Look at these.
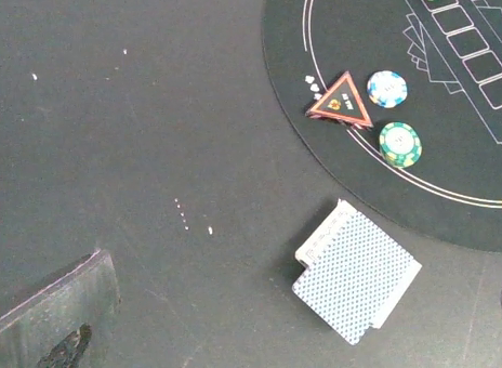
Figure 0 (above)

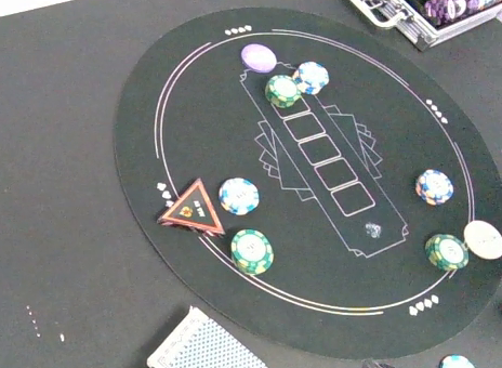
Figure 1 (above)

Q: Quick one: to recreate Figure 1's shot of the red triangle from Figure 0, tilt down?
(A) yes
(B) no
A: (B)
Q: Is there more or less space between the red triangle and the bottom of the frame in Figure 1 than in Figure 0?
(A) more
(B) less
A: (B)
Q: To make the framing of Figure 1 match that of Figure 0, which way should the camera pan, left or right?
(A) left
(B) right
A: (A)
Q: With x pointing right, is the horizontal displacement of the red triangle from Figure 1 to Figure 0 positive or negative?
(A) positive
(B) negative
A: (A)
